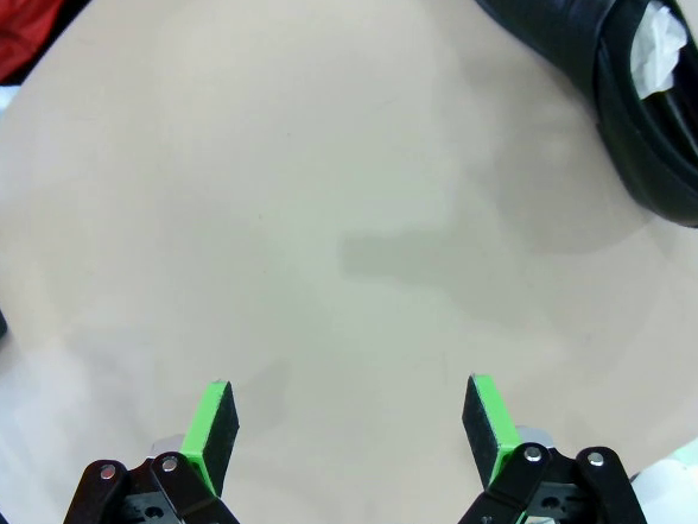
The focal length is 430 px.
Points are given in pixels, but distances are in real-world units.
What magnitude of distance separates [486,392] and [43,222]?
40.9 centimetres

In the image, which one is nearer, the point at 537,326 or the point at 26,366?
the point at 537,326

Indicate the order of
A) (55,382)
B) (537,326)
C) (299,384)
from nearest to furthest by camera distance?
(537,326) < (299,384) < (55,382)

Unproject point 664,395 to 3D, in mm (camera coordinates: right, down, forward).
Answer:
(247, 103, 261)

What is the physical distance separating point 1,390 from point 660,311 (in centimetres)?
71.8

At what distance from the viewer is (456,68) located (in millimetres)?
248

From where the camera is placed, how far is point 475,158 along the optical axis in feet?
0.85

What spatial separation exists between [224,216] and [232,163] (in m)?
0.04

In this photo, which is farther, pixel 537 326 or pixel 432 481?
pixel 432 481

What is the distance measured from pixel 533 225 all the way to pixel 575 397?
133mm

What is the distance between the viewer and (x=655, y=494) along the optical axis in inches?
14.04

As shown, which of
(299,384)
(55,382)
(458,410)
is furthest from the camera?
(55,382)

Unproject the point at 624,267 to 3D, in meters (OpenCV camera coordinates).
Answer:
(0.188, 0.004, 0.251)

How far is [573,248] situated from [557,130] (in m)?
0.08

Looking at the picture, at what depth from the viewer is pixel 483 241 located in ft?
0.88

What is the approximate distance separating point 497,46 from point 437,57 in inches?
1.59

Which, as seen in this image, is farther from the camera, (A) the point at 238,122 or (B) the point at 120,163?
(B) the point at 120,163

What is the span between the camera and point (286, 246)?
295mm

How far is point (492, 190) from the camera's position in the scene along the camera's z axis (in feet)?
0.85

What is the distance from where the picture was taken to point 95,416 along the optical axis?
0.38m

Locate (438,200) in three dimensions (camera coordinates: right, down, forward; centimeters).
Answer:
(5.7, -3.9, 26.9)

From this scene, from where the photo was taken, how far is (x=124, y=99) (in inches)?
11.69

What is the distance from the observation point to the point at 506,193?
0.26 meters
